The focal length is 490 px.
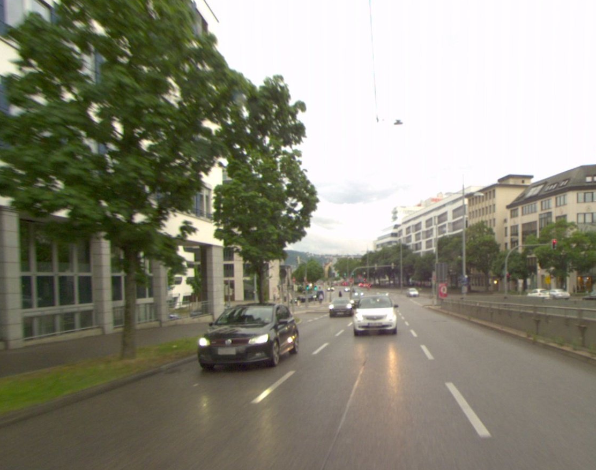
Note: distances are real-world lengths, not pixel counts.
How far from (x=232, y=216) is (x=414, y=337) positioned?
34.9 feet

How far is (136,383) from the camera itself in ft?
33.4

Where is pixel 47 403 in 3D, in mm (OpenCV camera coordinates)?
(-3830, 2724, 8400)

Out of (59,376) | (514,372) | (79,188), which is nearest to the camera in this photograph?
(514,372)

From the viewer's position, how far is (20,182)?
11072 millimetres

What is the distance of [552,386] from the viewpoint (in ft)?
24.0

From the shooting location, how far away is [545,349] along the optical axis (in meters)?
11.2

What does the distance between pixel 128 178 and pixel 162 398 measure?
14.4 feet

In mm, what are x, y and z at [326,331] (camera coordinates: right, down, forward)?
(1432, 4427, 22153)

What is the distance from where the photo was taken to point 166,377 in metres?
11.1

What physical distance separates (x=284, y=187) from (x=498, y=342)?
14554 mm

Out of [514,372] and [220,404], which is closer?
[220,404]

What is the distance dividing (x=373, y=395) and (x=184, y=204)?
7.41 meters

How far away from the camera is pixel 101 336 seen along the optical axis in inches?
823

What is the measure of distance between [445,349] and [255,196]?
37.9ft

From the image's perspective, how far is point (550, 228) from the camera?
230 feet

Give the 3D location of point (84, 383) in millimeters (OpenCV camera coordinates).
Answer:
(-4069, 2989, 10424)

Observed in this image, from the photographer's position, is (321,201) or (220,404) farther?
(321,201)

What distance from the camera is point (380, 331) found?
701 inches

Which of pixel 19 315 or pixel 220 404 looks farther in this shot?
pixel 19 315

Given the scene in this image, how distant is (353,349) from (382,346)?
91cm

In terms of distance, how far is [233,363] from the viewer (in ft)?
34.3

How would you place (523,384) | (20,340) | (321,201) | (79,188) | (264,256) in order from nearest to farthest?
(523,384) < (79,188) < (20,340) < (264,256) < (321,201)
